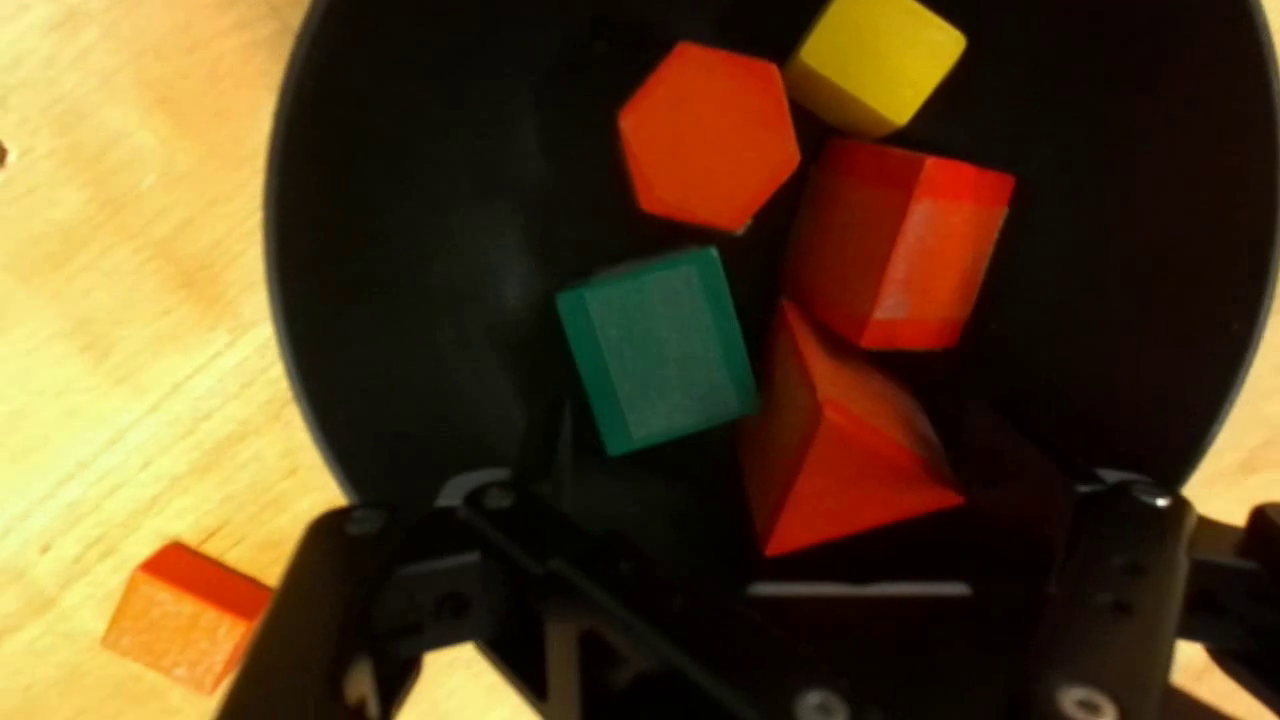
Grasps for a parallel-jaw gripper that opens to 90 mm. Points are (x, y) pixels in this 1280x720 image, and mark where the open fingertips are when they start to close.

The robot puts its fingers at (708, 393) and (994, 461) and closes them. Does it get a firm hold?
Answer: Yes

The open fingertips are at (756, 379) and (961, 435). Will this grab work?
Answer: Yes

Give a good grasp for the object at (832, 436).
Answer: [[657, 444], [1020, 446]]

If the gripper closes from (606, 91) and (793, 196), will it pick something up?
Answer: Yes

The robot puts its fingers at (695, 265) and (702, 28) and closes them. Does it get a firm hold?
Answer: No

